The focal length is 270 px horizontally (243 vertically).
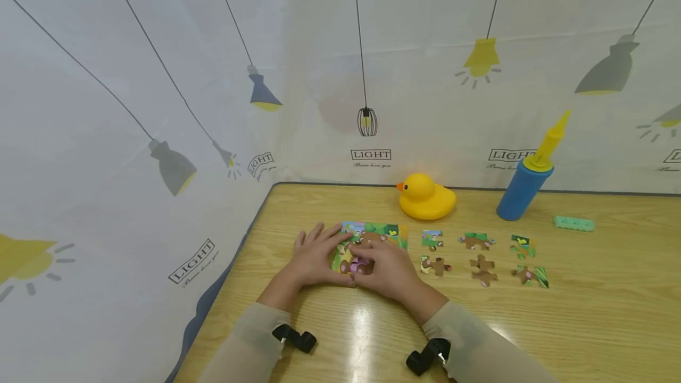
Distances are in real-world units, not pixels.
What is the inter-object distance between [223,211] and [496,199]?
593mm

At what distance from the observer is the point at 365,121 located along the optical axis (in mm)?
548

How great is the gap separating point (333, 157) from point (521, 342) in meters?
0.512

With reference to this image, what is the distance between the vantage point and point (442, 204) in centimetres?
57.3

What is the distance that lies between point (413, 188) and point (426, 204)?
0.049 m

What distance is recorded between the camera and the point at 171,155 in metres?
0.378

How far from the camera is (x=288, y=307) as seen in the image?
46.1cm

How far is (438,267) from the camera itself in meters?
0.511

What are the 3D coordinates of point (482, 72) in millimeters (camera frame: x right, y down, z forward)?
(233, -217, 437)

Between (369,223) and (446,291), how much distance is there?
0.700 feet

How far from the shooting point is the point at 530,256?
1.650 ft

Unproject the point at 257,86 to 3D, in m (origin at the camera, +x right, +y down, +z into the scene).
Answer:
(-0.161, -0.229, 0.522)

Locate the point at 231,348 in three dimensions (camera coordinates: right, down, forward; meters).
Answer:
(-0.162, 0.261, 0.399)

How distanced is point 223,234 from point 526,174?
1.903 ft

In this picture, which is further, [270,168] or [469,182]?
[270,168]

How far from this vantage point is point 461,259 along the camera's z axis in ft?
1.698

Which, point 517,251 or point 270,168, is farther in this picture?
point 270,168

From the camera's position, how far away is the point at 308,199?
700mm

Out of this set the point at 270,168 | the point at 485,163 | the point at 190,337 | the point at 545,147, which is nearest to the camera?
the point at 545,147

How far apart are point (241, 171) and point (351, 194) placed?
0.273 metres

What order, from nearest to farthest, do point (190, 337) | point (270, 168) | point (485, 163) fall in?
point (190, 337)
point (485, 163)
point (270, 168)

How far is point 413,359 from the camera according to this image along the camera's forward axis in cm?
39.6

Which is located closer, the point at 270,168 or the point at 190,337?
the point at 190,337
